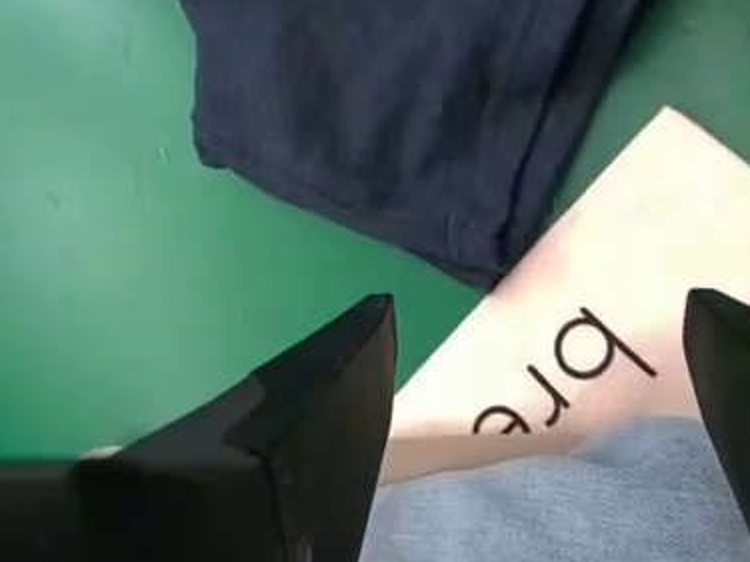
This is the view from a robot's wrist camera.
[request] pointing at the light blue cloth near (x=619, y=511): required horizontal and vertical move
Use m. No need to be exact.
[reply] 0.02 metres to the right / 0.06 metres down
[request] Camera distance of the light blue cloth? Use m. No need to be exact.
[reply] roughly 0.15 metres
